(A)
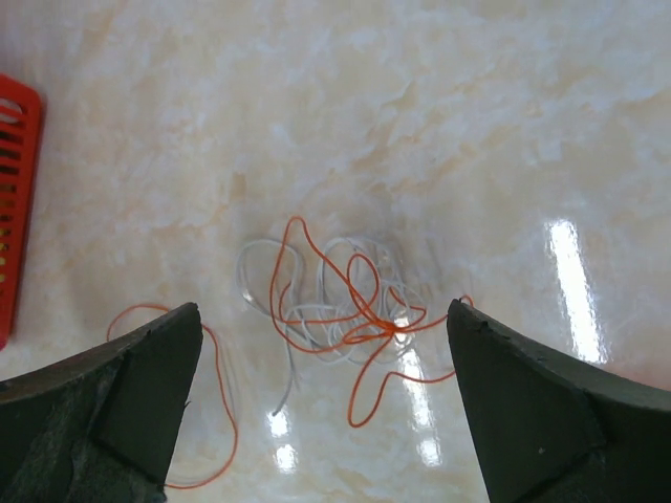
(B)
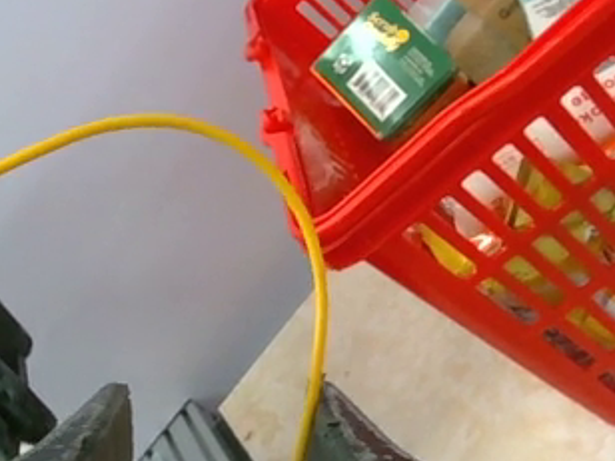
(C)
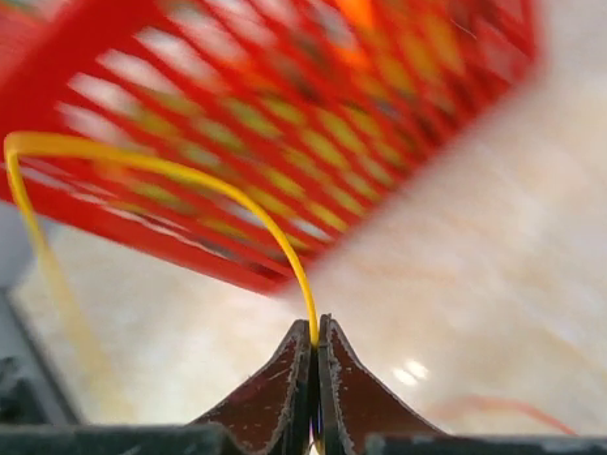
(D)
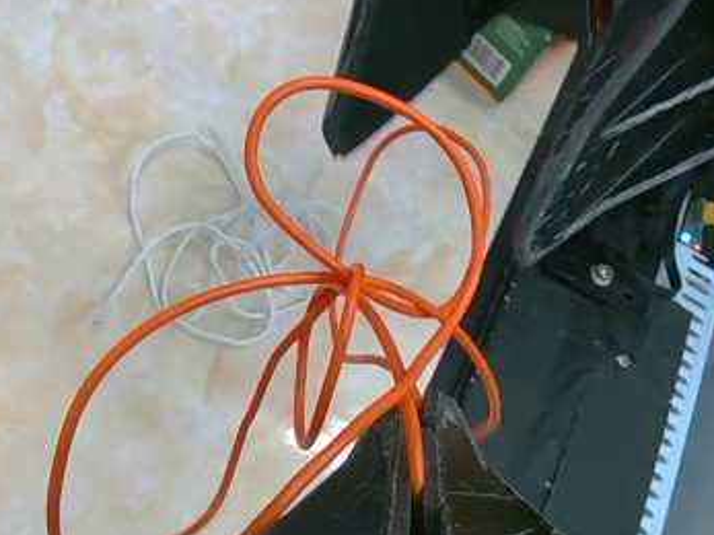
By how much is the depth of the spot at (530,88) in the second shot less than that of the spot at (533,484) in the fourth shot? 10.1 cm.
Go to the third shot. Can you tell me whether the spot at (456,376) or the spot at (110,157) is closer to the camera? The spot at (110,157).
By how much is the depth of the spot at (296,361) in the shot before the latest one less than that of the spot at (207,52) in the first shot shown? 22.6 cm.
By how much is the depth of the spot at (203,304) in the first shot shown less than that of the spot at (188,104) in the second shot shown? 44.3 cm.
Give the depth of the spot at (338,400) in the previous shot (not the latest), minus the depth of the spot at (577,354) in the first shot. -16.5 cm.
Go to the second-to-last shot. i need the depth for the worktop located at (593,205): 28.4 cm.
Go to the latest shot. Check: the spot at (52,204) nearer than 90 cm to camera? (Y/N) Y.
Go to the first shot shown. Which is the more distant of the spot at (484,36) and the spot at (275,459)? The spot at (275,459).
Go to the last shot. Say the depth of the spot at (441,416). 13.1 cm.
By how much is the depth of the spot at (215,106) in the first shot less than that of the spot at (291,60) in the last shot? 15.0 cm.
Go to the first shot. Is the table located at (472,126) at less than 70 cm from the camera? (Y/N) Y.
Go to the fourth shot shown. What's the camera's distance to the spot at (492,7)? 26.7 cm.
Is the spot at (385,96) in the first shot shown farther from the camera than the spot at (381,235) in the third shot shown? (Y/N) N.
